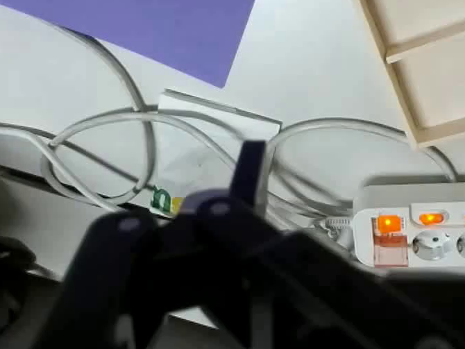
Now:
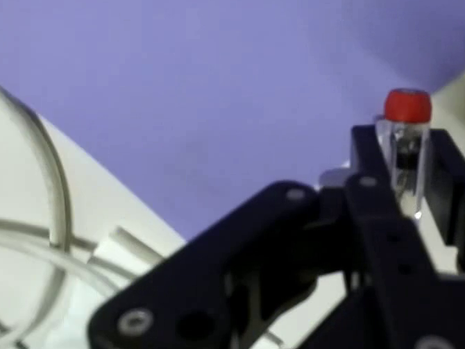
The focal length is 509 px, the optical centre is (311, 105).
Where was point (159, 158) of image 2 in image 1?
[164, 35]
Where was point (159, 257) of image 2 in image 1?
[194, 96]
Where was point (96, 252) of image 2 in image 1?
[159, 108]
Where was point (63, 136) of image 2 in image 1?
[114, 45]
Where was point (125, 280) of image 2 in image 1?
[182, 117]
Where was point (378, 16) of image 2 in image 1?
out of view
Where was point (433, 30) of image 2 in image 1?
out of view
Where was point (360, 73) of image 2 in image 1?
out of view
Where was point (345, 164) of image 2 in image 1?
out of view
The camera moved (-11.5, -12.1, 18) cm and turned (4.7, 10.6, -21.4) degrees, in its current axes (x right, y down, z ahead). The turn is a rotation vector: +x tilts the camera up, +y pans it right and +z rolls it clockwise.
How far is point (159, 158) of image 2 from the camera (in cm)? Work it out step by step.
Same point in image 1: (164, 35)
Lens distortion: small
Corrected for the turn = (164, 35) rotated by (-4.7, -10.6, 21.4) degrees = (91, 4)
Parallax in y = 4 − 158 = -154 px
Pixels from centre = 4 − 105 = -101 px
Depth = (focal length × move down − pixels from centre × move ahead) ÷ parallax = (509 × (-12.1) − (-101) × 18) ÷ (-154) = (-6158.9 − (-1818)) ÷ (-154) = -4340.9 ÷ (-154) = 28.2 cm
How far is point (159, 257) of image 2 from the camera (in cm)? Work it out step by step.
Same point in image 1: (194, 96)
Lens distortion: small
Corrected for the turn = (194, 96) rotated by (-4.7, -10.6, 21.4) degrees = (96, 75)
Parallax in y = 75 − 257 = -182 px
Pixels from centre = 75 − 105 = -30 px
Depth = (focal length × move down − pixels from centre × move ahead) ÷ parallax = (509 × (-12.1) − (-30) × 18) ÷ (-182) = (-6158.9 − (-540)) ÷ (-182) = -5618.9 ÷ (-182) = 30.9 cm
